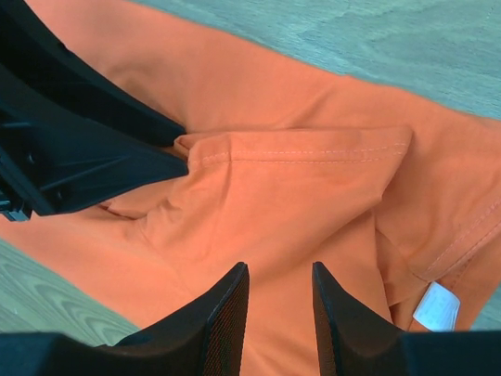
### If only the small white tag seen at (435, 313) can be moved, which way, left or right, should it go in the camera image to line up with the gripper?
left

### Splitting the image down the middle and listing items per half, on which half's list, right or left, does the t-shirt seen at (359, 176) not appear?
left

